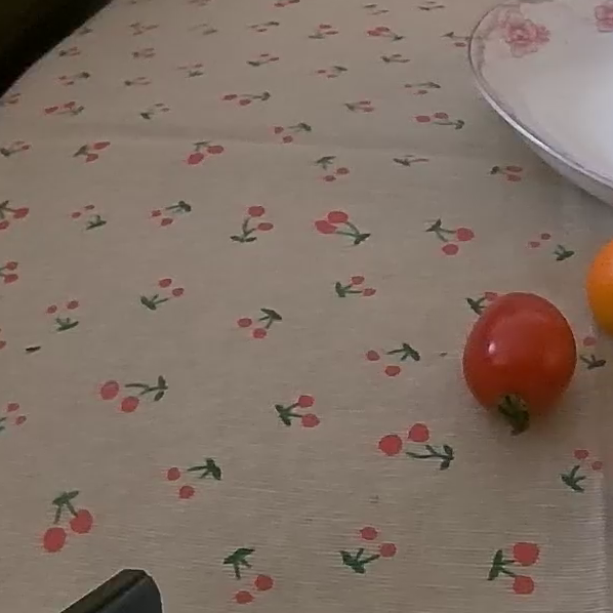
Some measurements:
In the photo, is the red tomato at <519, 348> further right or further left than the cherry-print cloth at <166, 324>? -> right
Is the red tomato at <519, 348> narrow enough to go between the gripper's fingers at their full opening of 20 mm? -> no
